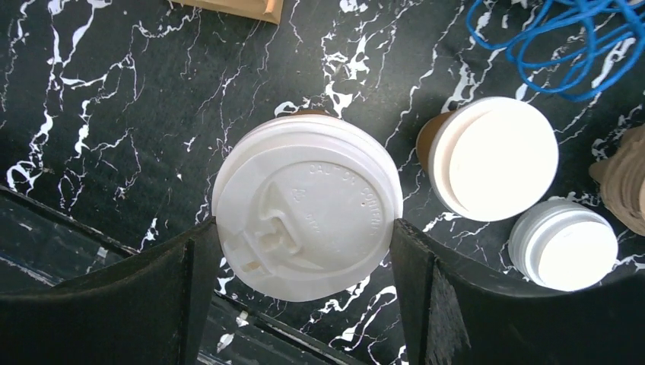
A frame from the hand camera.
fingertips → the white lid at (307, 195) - 22 millimetres
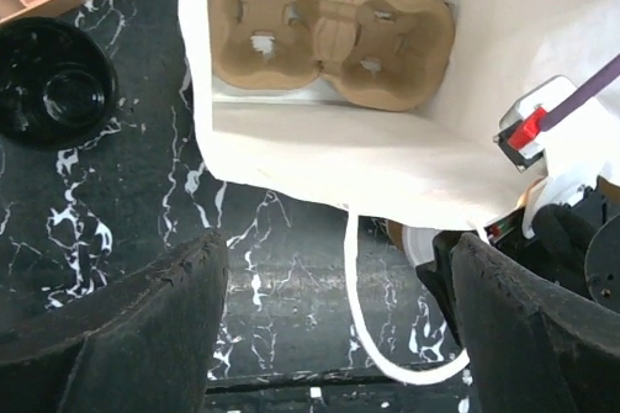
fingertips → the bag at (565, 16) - 224 millimetres
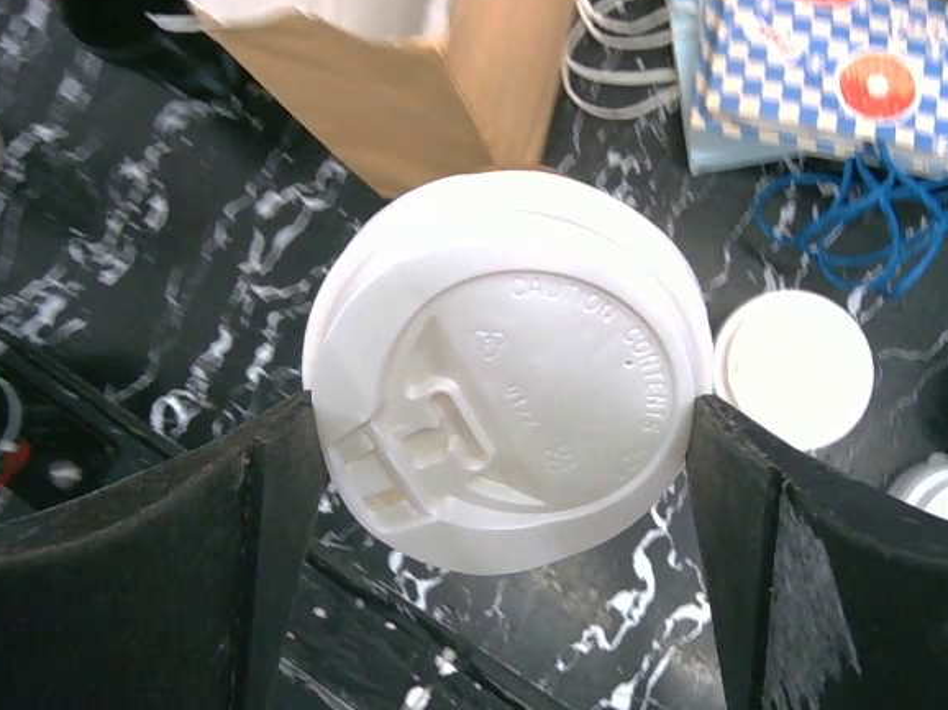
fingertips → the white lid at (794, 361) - 281 millimetres
